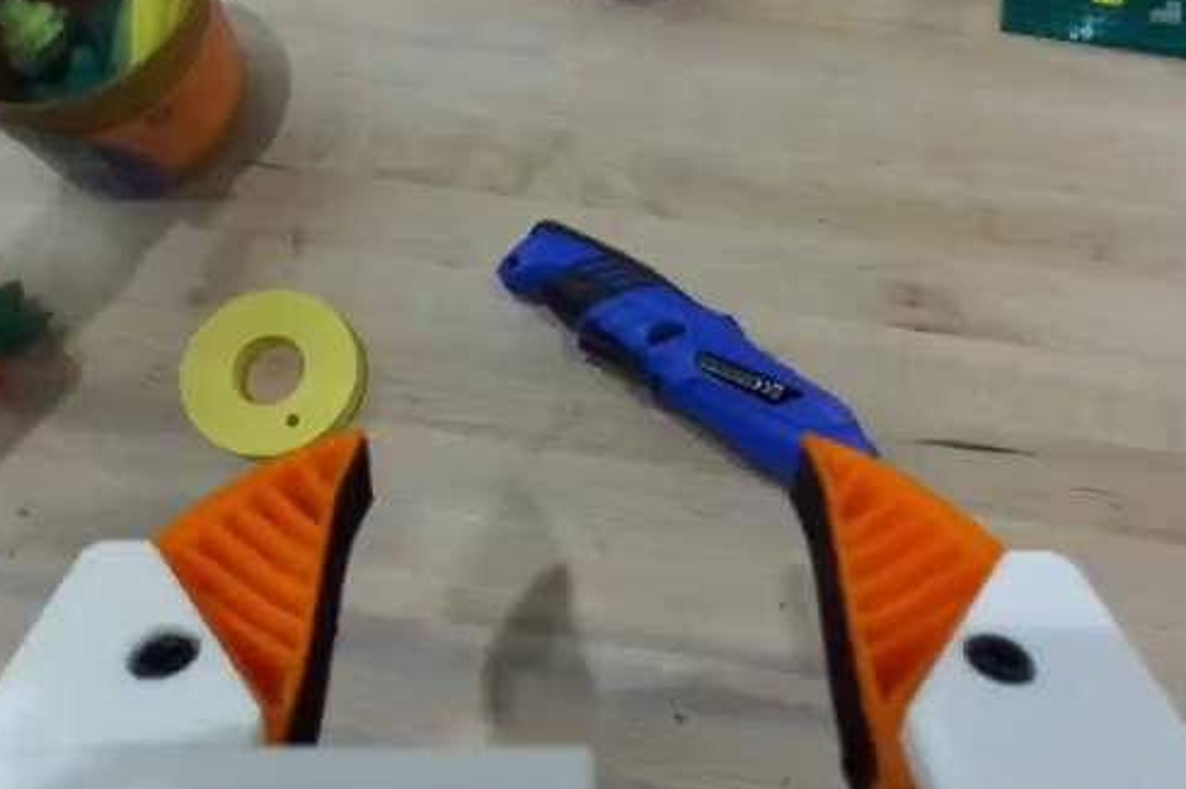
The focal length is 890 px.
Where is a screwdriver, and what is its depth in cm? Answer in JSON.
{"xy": [681, 359], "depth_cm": 41.8}
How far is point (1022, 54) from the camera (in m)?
0.509
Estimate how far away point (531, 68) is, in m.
0.513
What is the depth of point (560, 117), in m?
0.503
